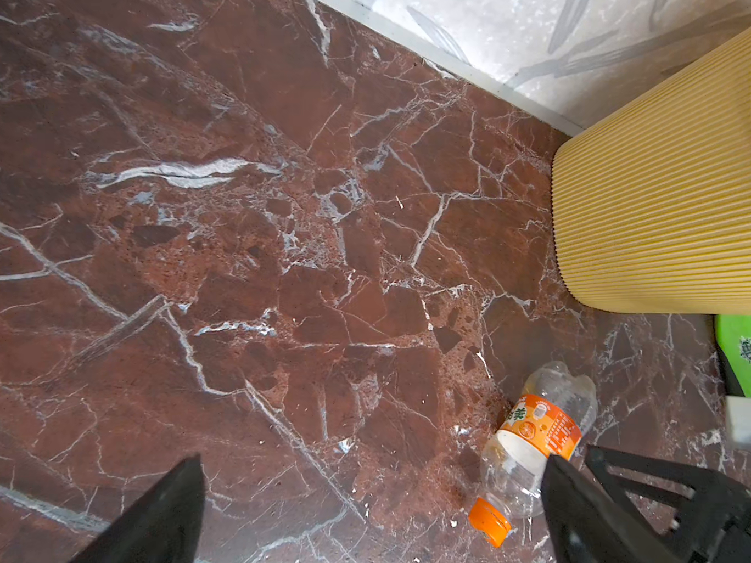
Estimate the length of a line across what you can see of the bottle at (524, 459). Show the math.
Physical span ~ 14.7 cm
Edges: (481, 531), (574, 376)
Span in pixels = sqrt((574 - 481)**2 + (531 - 376)**2) = 181 px
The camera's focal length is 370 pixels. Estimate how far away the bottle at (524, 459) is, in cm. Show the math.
Depth = focal length * physical span / span in pixels = 370 * 14.7 / 181 = 30.0 cm
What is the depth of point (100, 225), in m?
0.25
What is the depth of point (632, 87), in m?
0.45
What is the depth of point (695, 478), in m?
0.23
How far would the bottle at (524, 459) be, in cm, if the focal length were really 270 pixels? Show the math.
Depth = focal length * physical span / span in pixels = 270 * 14.7 / 181 = 21.9 cm
